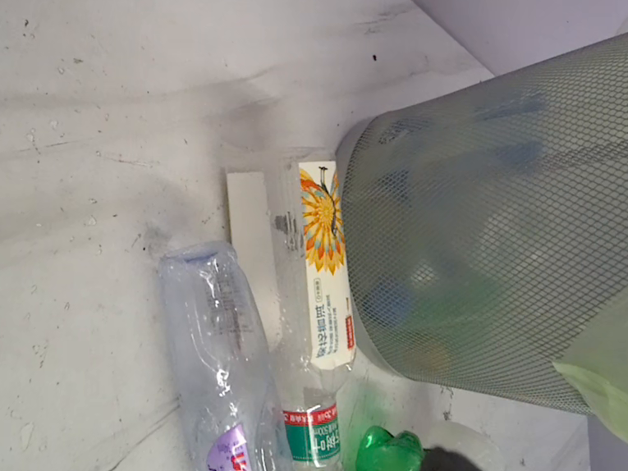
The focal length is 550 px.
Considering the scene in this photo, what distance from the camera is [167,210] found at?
0.335 meters

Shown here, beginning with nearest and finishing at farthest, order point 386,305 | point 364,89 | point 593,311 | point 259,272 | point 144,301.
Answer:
point 144,301
point 593,311
point 259,272
point 386,305
point 364,89

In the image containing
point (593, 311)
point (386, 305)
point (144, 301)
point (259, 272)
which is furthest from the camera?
point (386, 305)

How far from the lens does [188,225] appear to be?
1.141ft

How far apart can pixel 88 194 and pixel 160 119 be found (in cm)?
7.2

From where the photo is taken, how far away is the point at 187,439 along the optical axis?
1.065ft

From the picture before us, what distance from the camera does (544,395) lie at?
1.326 ft

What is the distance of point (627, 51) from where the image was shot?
1.199 feet

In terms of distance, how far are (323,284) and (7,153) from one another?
192 mm

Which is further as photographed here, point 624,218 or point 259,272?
point 259,272

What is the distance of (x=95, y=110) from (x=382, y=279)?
0.744 ft

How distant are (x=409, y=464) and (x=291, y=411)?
115 mm

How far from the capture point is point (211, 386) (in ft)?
0.989

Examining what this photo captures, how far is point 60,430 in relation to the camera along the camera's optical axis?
27.1 cm

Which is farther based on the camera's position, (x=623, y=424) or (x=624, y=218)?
(x=623, y=424)

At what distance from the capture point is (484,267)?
37.9cm

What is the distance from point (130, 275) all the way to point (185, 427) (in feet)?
0.289

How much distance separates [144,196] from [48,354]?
0.333ft

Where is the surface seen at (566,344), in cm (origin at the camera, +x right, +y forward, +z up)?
(13.1, 36.5, -5.3)

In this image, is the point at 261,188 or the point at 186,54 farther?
the point at 261,188

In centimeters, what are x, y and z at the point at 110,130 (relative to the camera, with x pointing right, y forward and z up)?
(-11.8, 30.4, 5.7)

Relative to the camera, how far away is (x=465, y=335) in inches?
15.74

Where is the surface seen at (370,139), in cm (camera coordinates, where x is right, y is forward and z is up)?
(4.1, 46.5, 7.3)
